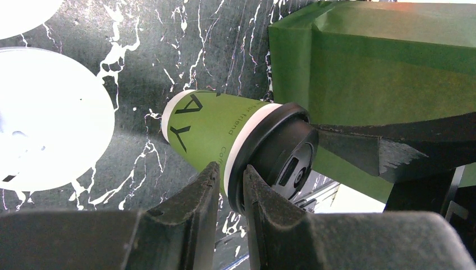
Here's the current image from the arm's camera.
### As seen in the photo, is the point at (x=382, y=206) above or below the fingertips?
Below.

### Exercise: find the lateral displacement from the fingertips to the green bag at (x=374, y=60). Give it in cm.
Right: 13.0 cm.

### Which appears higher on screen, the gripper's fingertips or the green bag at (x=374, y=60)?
The green bag at (x=374, y=60).

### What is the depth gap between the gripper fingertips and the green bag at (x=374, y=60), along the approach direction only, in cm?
11.2 cm.

